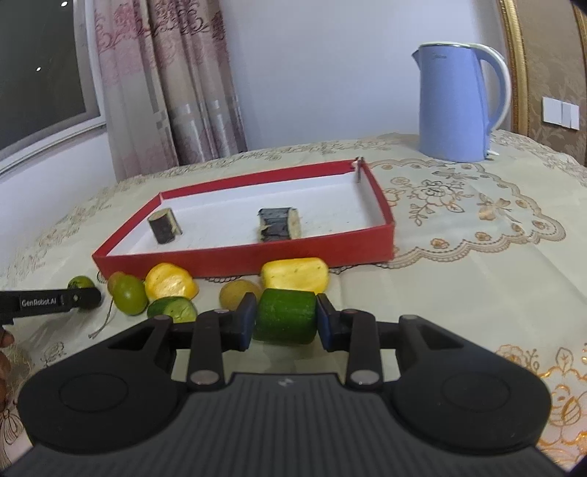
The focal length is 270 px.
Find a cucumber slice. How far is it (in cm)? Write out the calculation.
Location: (286, 320)
Endpoints: (284, 344), (288, 289)
Size in pixels = √((288 - 284)² + (344 - 289)²) = 55 px
True size ≈ 2.8 cm
Depth = focal length × true size / size in pixels = 270 × 2.8 / 55 = 13.7 cm
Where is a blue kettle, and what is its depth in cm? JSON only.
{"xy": [457, 124], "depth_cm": 39.7}
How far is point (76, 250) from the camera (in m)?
0.363
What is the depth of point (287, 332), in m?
0.126
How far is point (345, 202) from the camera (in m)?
0.326
